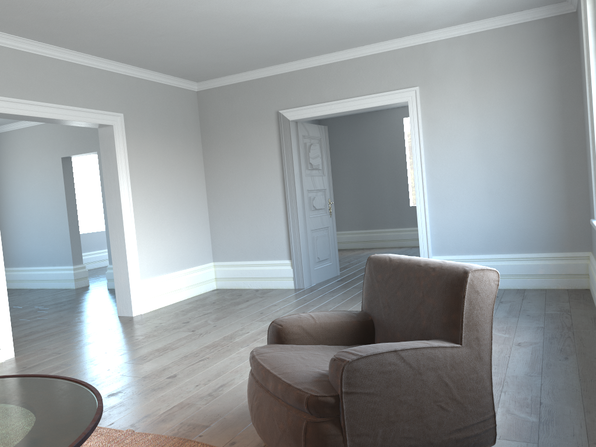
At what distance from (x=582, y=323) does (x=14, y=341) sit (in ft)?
16.2

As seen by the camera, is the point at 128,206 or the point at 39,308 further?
the point at 39,308

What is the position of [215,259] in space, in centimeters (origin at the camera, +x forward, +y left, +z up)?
(696, 112, -54)

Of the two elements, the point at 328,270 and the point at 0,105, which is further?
the point at 328,270

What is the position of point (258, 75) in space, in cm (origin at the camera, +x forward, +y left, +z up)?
(641, 50, 180)

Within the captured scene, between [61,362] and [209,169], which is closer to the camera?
[61,362]

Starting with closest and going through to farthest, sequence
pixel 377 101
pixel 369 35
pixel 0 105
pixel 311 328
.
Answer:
pixel 311 328, pixel 0 105, pixel 369 35, pixel 377 101

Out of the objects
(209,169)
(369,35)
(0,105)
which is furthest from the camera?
(209,169)

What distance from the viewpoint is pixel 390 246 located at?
9.98m

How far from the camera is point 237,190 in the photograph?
6714 mm

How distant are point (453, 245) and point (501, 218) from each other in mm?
567

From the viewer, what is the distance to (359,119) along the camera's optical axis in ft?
33.1

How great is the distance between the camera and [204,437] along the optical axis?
254 cm

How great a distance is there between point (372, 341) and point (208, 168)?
4752 mm

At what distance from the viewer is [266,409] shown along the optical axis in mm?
2049

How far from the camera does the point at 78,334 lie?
16.3ft

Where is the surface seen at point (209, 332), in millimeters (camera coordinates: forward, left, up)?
(4597, 785, -1002)

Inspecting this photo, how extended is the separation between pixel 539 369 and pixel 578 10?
339cm

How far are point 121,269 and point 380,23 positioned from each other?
3714mm

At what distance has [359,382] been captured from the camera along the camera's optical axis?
185 centimetres

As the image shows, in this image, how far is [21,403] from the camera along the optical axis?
185 cm

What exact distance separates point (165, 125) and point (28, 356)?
3078mm

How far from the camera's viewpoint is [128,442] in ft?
8.32
